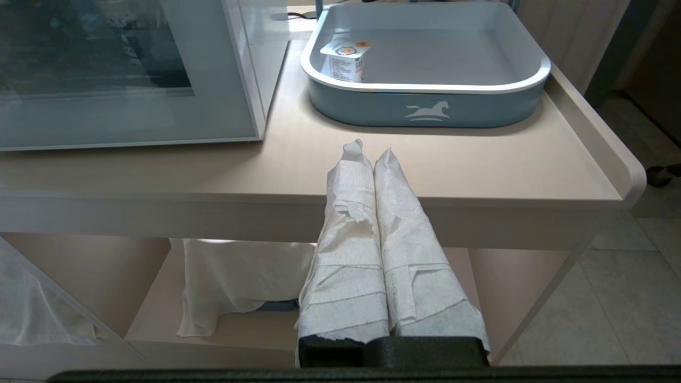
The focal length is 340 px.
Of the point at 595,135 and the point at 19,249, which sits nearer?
the point at 595,135

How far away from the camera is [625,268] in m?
1.29

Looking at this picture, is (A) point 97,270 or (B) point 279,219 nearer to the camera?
(B) point 279,219

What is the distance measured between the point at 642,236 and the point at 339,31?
1.50m

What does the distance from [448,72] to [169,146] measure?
1.465ft

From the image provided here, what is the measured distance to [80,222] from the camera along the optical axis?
463 millimetres

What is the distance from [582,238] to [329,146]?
0.34m

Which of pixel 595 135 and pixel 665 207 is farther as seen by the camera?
pixel 665 207

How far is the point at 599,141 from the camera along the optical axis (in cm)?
40.1

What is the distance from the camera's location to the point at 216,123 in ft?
1.37

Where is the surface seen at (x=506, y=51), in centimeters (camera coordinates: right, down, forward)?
(28.5, -24.3, 59.3)

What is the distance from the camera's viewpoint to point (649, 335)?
113.8 cm

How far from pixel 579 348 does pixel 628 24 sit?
5.557 feet

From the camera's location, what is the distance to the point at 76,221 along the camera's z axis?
0.46 m

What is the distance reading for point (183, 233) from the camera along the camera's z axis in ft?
1.52

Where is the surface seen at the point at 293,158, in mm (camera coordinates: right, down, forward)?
(-60, -42, 431)

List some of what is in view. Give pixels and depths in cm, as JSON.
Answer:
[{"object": "tables", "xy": [468, 163], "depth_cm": 41.3}, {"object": "small yoghurt pot", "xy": [346, 59], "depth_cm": 47.8}]

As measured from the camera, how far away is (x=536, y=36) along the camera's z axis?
0.91 metres
